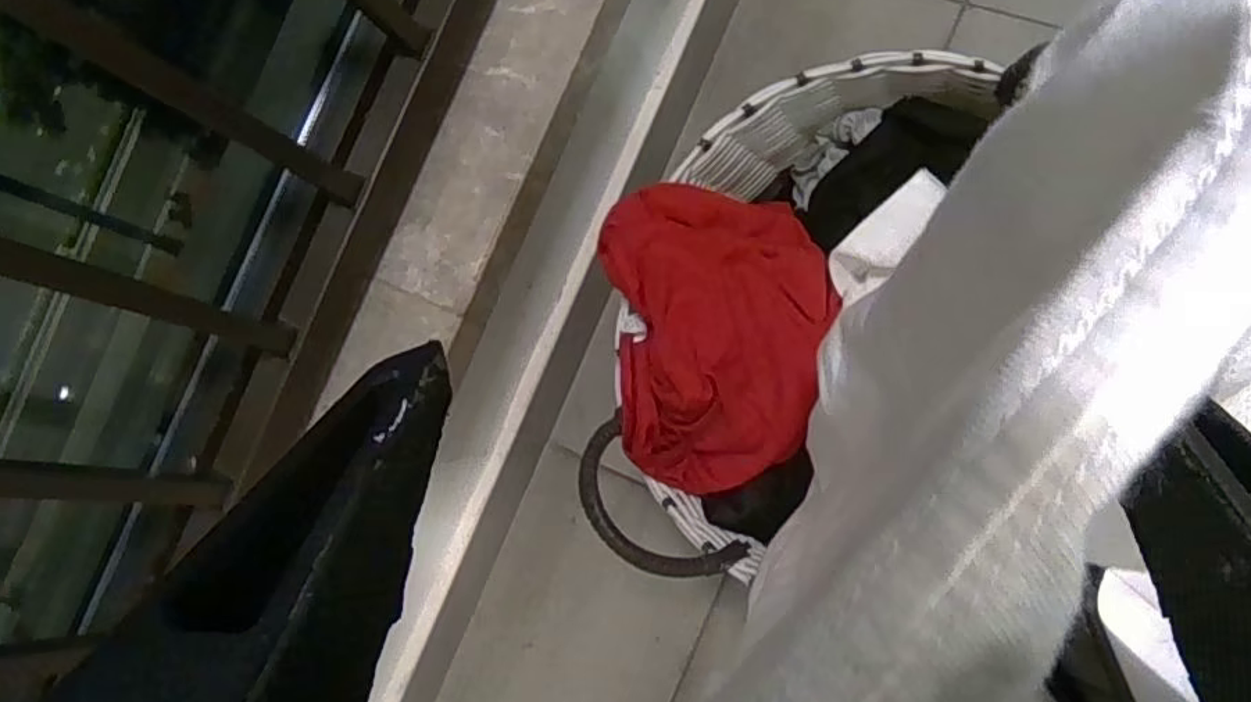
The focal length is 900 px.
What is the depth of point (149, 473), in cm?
64.8
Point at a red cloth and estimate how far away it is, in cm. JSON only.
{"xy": [712, 260], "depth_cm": 57.8}
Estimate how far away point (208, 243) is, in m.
0.646
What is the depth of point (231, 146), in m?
0.631
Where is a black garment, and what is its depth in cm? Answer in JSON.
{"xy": [749, 509], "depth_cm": 62.5}
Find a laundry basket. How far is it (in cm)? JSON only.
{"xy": [761, 135], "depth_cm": 65.1}
